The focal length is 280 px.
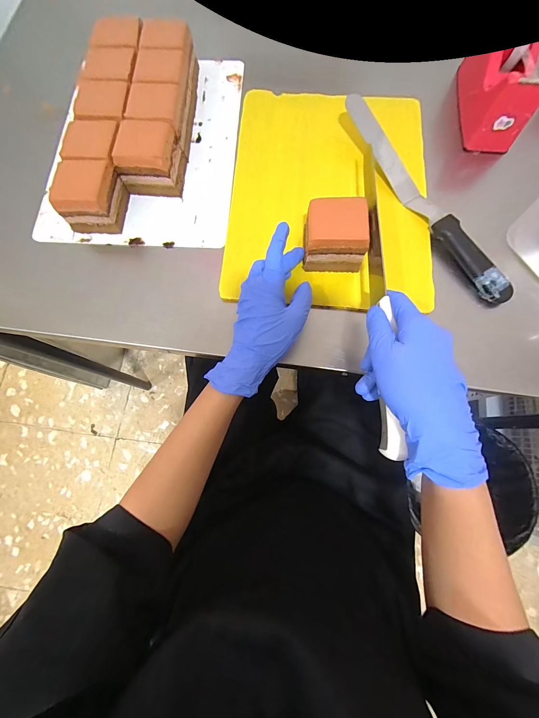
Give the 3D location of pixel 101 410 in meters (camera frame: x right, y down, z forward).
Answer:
(-0.624, 0.190, 1.043)

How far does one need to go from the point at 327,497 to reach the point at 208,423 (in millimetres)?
210

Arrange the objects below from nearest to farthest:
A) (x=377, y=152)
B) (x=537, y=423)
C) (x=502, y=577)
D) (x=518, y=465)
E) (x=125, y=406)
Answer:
(x=502, y=577) < (x=377, y=152) < (x=537, y=423) < (x=518, y=465) < (x=125, y=406)

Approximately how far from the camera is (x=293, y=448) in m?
0.399

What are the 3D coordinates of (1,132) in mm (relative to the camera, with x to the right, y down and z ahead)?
(-433, -367, 456)

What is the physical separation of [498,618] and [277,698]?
171 millimetres

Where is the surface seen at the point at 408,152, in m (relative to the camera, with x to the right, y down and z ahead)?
(0.188, -0.281, 0.382)

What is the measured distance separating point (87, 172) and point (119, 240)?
0.242 ft

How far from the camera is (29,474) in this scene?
3.285 ft

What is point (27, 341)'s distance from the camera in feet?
2.025

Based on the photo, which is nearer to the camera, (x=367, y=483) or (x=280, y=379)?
(x=367, y=483)

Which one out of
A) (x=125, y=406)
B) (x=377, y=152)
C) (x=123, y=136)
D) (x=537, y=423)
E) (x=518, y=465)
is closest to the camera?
(x=123, y=136)

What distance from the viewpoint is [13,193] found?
1.659ft

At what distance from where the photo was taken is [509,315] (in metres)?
0.372

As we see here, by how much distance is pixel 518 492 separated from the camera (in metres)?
0.676

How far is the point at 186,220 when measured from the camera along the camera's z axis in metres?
0.363

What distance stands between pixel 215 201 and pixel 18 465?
3.915 ft

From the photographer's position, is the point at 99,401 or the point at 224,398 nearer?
the point at 224,398

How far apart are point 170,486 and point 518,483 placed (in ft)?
2.710

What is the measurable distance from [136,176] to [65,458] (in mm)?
1042

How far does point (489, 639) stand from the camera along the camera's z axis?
0.208 m

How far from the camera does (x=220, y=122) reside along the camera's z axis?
0.401 metres

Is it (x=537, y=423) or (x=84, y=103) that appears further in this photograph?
(x=537, y=423)
